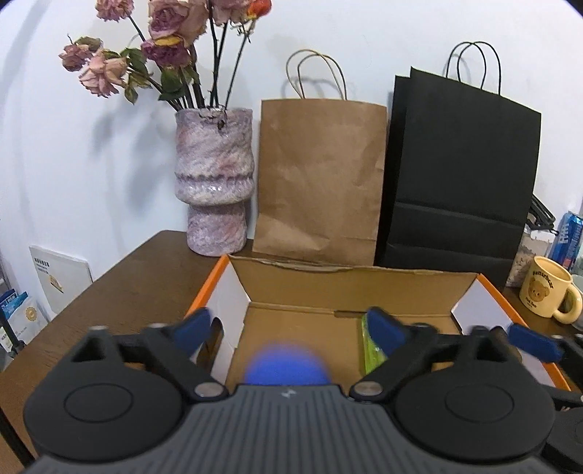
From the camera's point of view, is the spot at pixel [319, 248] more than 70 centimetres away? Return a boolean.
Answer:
false
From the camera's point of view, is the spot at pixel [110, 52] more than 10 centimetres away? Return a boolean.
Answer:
true
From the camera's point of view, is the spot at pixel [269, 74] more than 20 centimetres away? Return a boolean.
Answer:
true
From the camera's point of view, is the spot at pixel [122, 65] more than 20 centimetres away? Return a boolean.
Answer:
true
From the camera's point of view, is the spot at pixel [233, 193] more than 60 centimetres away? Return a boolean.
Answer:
false
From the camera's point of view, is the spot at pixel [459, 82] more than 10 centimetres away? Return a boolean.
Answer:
true
